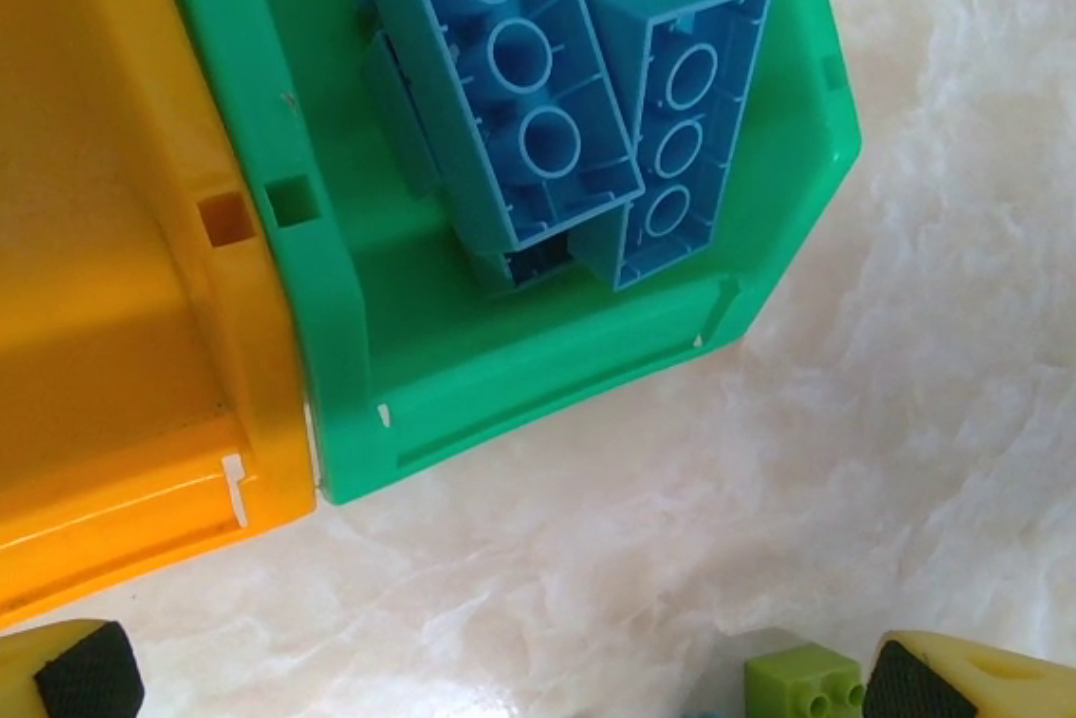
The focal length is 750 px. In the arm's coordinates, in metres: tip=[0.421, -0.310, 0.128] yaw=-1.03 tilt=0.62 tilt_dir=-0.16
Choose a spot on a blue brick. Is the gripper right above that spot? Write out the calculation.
Blue brick: at (481, 6)
Spot straight below the gripper: (322, 525)
Offset right in the image ≈ 0.012 m
Offset up in the image ≈ 0.103 m
Image right, in the arm's axes = (cos(yaw), sin(yaw)) = (cos(-1.03), sin(-1.03)) = (0.515, -0.857)
Image up, in the arm's axes = (-sin(yaw), cos(yaw)) = (0.857, 0.515)
Move = offset right × image right + offset up × image up = 0.012 × (0.515, -0.857) + 0.103 × (0.857, 0.515) = (0.094, 0.043) m
Goal = tip + move = (0.421, -0.310) + (0.094, 0.043) = (0.515, -0.267) m
Distance to move = √(0.094² + 0.043²) = 0.103 m
Lined up (within 0.02 m)? 0.103 ≥ 0.02, so no
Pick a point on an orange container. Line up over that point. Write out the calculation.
Orange container: at (101, 424)
Spot straight below the gripper: (322, 525)
Offset right in the image ≈ -0.052 m
Offset up in the image ≈ 0.028 m
Image right, in the arm's axes = (cos(yaw), sin(yaw)) = (cos(-1.03), sin(-1.03)) = (0.515, -0.857)
Image up, in the arm's axes = (-sin(yaw), cos(yaw)) = (0.857, 0.515)
Move = offset right × image right + offset up × image up = -0.052 × (0.515, -0.857) + 0.028 × (0.857, 0.515) = (-0.003, 0.059) m
Goal = tip + move = (0.421, -0.310) + (-0.003, 0.059) = (0.418, -0.251) m
Distance to move = √((-0.003)² + 0.059²) = 0.059 m
Already lined up (within 0.02 m)? 0.059 ≥ 0.02, so no
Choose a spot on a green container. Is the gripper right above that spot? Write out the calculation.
Green container: at (426, 365)
Spot straight below the gripper: (322, 525)
Offset right in the image ≈ 0.013 m
Offset up in the image ≈ 0.040 m
Image right, in the arm's axes = (cos(yaw), sin(yaw)) = (cos(-1.03), sin(-1.03)) = (0.515, -0.857)
Image up, in the arm's axes = (-sin(yaw), cos(yaw)) = (0.857, 0.515)
Move = offset right × image right + offset up × image up = 0.013 × (0.515, -0.857) + 0.040 × (0.857, 0.515) = (0.041, 0.009) m
Goal = tip + move = (0.421, -0.310) + (0.041, 0.009) = (0.462, -0.301) m
Distance to move = √(0.041² + 0.009²) = 0.042 m
Lined up (within 0.02 m)? 0.042 ≥ 0.02, so no
